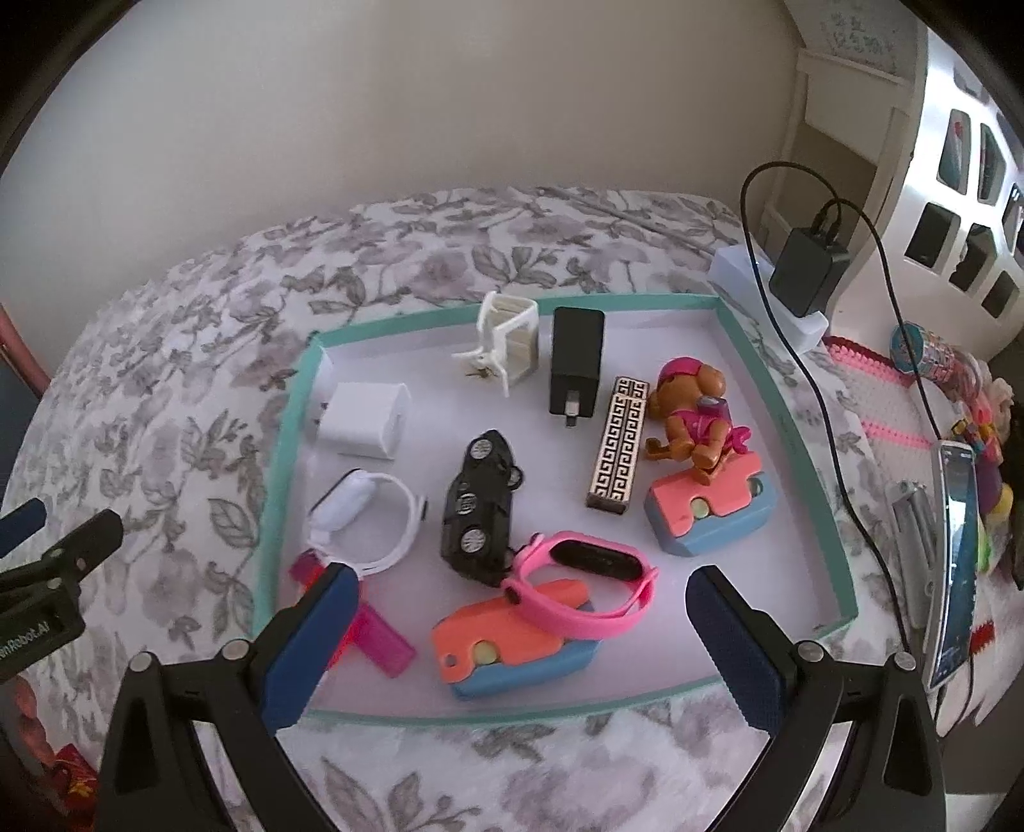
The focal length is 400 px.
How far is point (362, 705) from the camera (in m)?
0.15
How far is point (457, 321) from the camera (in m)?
0.24
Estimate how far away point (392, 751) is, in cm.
13.7
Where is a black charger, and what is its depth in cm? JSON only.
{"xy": [577, 358], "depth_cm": 19.8}
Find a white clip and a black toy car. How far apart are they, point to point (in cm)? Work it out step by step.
White clip: at (505, 339), depth: about 20.5 cm
Black toy car: at (479, 507), depth: about 16.6 cm
Difference across the image: about 8.4 cm
Depth difference = 20.5 - 16.6 = 3.9 cm
Total distance = sqrt(difference across the image^2 + depth difference^2) = sqrt(8.4^2 + 3.9^2) = 9.3 cm
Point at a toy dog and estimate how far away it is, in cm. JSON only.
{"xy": [692, 411], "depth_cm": 18.4}
